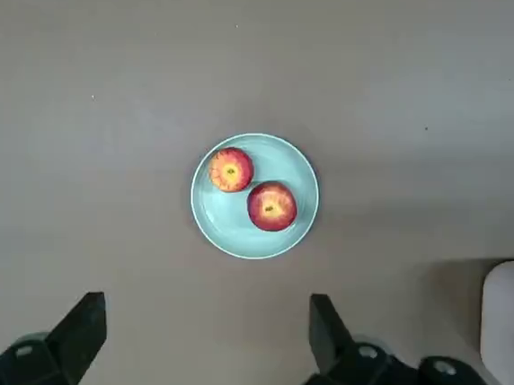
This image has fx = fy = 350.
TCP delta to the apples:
0.6 cm right, then 2.9 cm up, then 36.0 cm forward
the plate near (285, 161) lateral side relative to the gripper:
right
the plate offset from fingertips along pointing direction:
40.6 cm
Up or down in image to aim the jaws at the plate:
up
